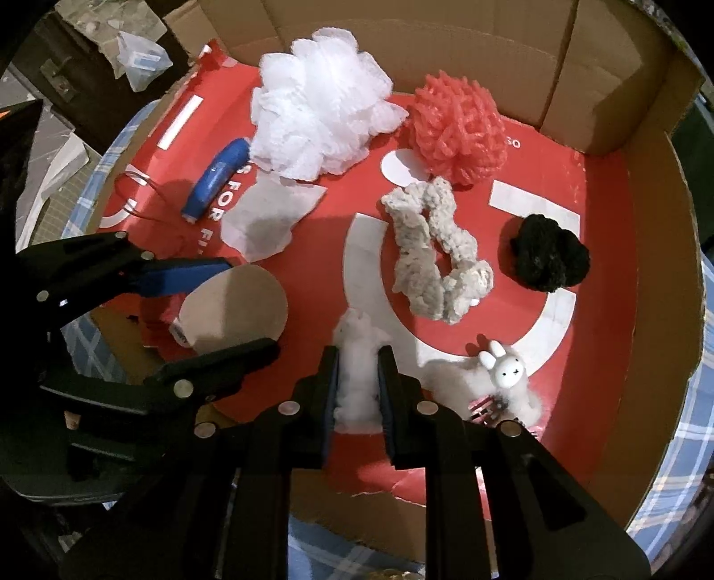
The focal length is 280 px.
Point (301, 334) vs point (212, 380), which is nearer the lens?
point (212, 380)
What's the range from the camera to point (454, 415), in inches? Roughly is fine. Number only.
3
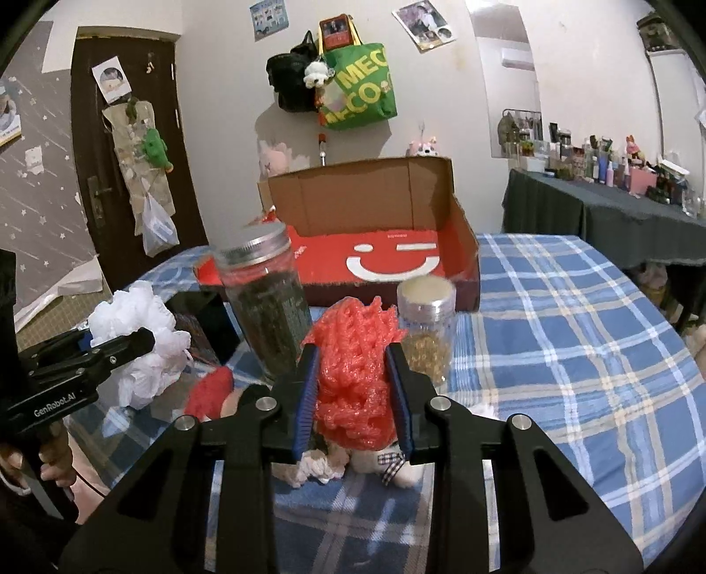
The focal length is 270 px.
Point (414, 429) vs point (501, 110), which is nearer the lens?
point (414, 429)
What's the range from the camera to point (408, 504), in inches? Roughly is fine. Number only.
5
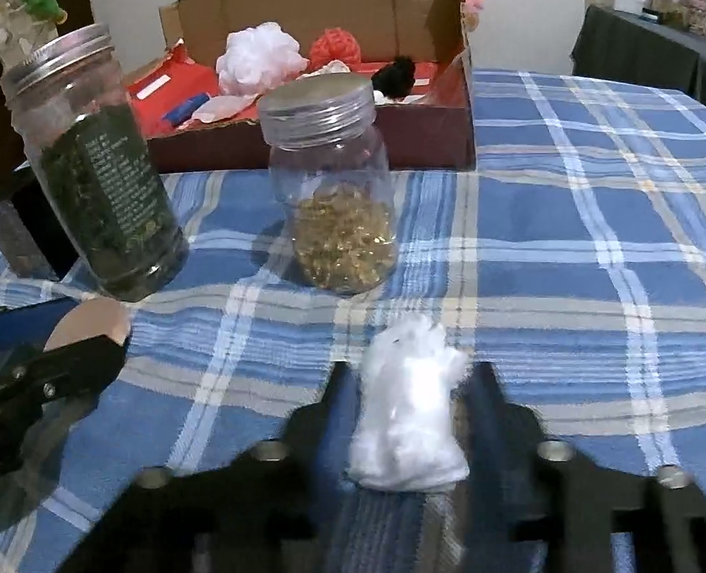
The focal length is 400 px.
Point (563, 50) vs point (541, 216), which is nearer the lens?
point (541, 216)
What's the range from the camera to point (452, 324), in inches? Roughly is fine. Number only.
5
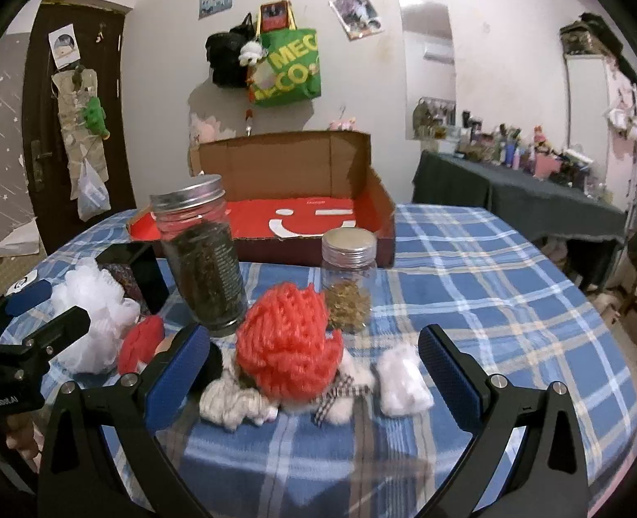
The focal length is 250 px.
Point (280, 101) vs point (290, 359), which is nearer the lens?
point (290, 359)
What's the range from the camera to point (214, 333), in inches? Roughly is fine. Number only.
8
